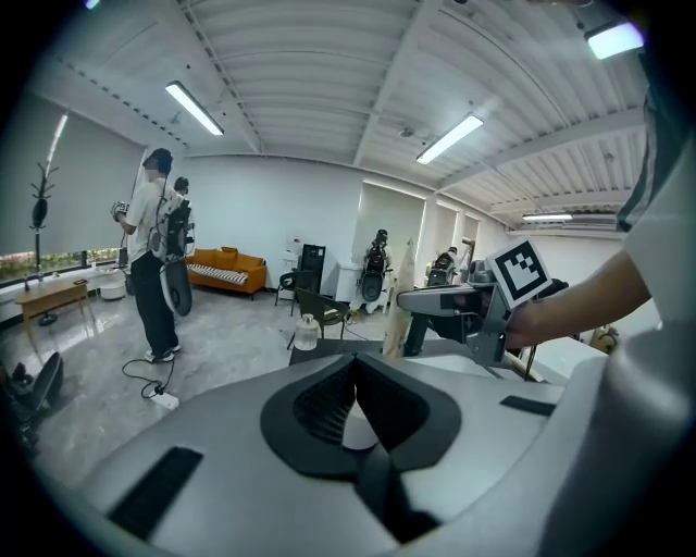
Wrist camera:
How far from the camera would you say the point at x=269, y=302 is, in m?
2.509
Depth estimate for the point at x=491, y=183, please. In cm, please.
238.1
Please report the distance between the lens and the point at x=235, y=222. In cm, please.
269.5
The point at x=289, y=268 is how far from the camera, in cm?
277.9
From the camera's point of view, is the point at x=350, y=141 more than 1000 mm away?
yes
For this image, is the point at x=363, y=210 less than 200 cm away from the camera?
no
